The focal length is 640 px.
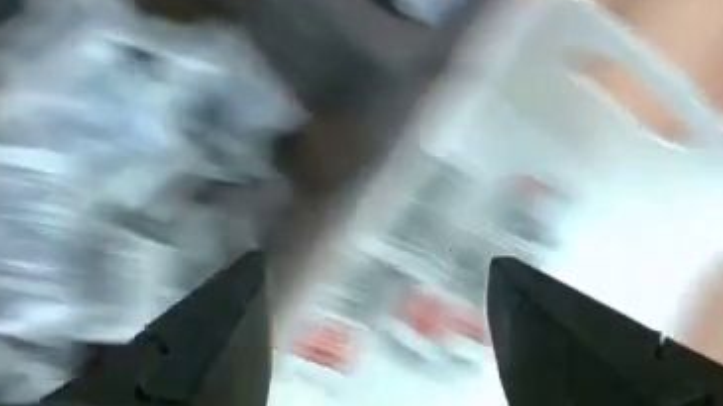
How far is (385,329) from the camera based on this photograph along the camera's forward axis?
275 mm

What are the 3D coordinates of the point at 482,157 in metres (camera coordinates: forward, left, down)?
(0.304, -0.056, -0.022)

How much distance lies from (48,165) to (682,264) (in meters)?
0.255

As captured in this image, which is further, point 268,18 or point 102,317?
point 268,18

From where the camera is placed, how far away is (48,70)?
21.1 cm

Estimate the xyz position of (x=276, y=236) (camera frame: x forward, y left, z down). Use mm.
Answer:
(271, 36, 14)

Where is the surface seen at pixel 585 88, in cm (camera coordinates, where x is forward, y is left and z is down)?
(27.8, -9.6, -5.0)

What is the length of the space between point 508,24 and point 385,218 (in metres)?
0.098

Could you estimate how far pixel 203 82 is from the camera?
0.247 metres

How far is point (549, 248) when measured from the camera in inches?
11.98

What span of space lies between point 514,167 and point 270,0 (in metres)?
0.138

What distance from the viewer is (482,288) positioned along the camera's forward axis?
0.282 m

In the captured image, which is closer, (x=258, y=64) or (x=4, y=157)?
(x=4, y=157)

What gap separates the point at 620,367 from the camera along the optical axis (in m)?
0.071

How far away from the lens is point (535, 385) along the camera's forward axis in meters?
0.090

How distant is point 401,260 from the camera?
0.278 m

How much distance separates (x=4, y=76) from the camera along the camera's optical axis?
0.797 ft

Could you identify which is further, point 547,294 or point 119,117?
point 119,117

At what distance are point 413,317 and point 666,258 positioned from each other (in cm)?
11.8

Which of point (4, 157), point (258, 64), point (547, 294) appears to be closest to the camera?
point (547, 294)

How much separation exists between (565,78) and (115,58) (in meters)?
0.184

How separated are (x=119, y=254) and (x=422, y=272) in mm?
125

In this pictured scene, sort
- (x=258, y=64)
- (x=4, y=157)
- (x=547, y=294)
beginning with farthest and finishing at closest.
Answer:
(x=258, y=64), (x=4, y=157), (x=547, y=294)
